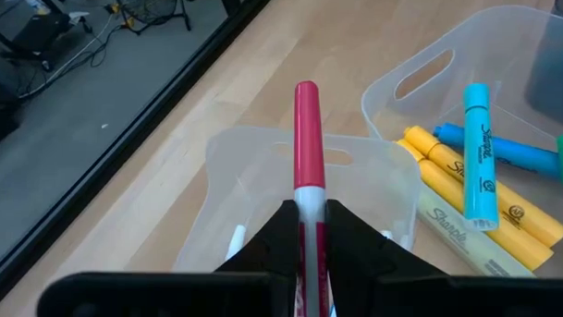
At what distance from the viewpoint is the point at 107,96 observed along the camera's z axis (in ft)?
7.73

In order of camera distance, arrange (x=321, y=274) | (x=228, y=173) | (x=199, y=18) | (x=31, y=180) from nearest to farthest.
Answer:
1. (x=321, y=274)
2. (x=228, y=173)
3. (x=31, y=180)
4. (x=199, y=18)

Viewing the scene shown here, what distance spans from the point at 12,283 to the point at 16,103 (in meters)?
3.28

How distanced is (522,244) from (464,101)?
0.12m

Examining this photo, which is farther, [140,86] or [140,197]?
[140,86]

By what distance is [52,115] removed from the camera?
2.44m

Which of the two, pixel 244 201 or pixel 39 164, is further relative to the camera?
pixel 39 164

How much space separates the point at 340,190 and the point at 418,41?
0.695ft

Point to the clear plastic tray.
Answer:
(391,181)

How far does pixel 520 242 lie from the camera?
179 mm

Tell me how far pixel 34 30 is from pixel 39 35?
16.0 centimetres

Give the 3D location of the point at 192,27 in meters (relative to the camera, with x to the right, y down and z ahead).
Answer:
(-0.779, -1.151, 2.641)

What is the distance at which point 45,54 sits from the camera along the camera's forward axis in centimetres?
310.7

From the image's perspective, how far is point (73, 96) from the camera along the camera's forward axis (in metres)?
2.51

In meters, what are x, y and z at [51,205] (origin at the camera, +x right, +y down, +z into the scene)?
(-0.247, 0.051, 0.318)

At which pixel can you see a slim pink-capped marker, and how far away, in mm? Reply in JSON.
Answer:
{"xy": [307, 144], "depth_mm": 113}

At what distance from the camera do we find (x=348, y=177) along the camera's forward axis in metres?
0.24

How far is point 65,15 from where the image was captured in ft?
10.46

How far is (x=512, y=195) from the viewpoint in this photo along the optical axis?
7.74 inches
